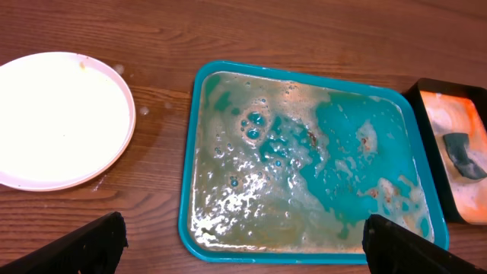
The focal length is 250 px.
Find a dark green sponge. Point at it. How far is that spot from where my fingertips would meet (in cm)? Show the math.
Where the fingertips would meet: at (241, 225), depth ≈ 9.5 cm
Dark green sponge: at (464, 144), depth ≈ 44.6 cm
Forward = object depth - fingertip depth = 44.6 - 9.5 = 35.1 cm
Right of the fingertips ≈ 40.3 cm
Down from the fingertips ≈ -2.1 cm
Distance = √(forward² + right² + down²) = √(35.1² + 40.3² + (-2.1)²) = 53.5 cm
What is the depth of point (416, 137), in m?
0.446
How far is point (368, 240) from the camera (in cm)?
9.2
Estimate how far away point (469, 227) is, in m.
0.414
